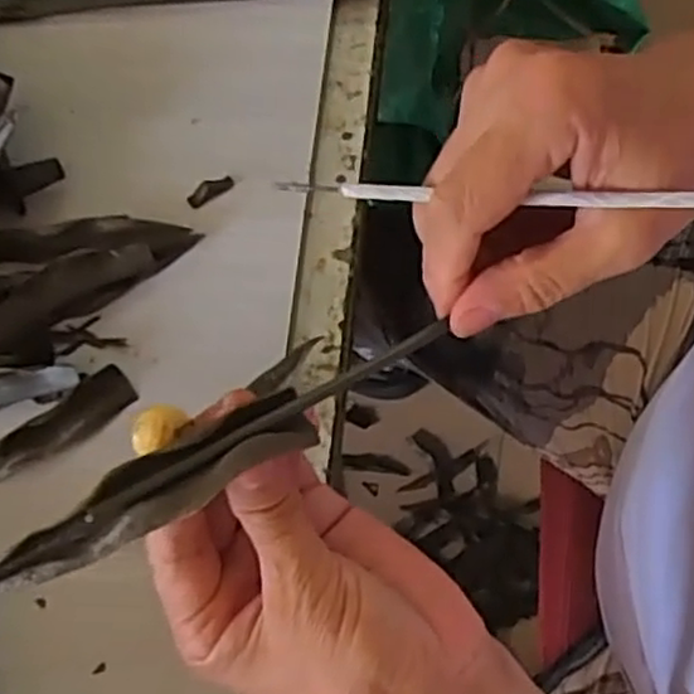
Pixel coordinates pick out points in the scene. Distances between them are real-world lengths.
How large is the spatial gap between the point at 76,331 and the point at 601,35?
670 millimetres

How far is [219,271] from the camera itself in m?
0.417

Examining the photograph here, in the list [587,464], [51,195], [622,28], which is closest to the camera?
[51,195]

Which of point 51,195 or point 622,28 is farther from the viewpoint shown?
point 622,28

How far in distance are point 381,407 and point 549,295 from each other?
847 millimetres

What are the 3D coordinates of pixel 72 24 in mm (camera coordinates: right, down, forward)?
(-139, -169, 469)

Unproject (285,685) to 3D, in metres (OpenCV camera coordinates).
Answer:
(-0.017, 0.106, 0.268)

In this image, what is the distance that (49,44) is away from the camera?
1.527ft

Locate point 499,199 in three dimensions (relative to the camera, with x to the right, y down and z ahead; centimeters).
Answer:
(4.4, -4.2, 23.4)

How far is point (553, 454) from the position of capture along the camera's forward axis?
566 mm

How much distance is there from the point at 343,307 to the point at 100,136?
0.153 metres

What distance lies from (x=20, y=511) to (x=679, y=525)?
29.0cm

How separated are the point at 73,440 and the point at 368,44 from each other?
0.248 meters

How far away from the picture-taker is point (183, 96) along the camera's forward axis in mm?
444

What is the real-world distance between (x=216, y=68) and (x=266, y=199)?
7.8cm

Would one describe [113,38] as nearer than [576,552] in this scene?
Yes

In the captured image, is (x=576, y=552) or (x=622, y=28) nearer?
(x=576, y=552)

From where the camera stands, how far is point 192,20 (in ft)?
1.496

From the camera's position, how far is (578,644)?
0.549 meters

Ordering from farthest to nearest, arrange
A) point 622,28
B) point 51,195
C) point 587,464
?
point 622,28
point 587,464
point 51,195

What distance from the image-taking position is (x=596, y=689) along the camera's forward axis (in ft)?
1.674

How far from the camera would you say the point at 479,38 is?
0.867 meters

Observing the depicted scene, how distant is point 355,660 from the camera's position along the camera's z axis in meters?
0.259
